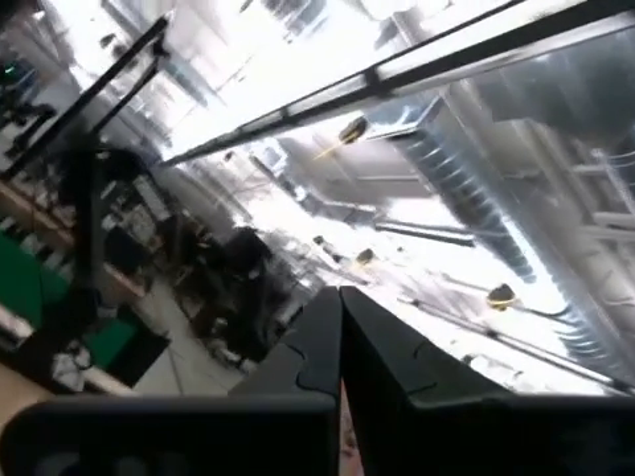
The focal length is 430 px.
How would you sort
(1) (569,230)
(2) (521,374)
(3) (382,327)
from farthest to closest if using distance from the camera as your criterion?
(2) (521,374) > (1) (569,230) > (3) (382,327)

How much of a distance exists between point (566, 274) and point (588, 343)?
28.91 inches

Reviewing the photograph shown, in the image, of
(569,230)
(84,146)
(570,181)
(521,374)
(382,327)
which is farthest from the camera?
(521,374)

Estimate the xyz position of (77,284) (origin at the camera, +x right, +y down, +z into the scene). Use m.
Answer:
(-0.387, 0.076, 0.665)

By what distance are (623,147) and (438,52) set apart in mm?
950

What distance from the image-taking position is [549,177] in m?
2.838

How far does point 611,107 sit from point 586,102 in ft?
0.323

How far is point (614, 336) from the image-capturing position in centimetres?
379.0

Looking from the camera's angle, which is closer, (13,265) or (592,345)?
(13,265)

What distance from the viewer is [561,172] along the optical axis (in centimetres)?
278.3

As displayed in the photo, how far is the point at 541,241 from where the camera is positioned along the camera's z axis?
3422 millimetres

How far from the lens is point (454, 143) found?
116.45 inches

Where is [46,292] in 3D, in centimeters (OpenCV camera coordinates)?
(-107.8, 21.9, 163.1)

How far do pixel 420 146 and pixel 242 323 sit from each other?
8.708 feet

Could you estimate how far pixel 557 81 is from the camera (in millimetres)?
1995

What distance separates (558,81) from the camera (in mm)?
1991

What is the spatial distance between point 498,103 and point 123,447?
2.494m

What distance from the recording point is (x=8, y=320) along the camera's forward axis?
2.342 feet

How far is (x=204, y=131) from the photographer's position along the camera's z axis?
4421 mm

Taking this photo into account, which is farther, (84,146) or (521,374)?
(521,374)

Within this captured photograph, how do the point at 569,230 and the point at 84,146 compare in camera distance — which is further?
the point at 569,230

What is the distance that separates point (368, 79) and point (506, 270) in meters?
2.117

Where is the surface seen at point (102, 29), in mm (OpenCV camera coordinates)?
(-1964, -1903, 3758)
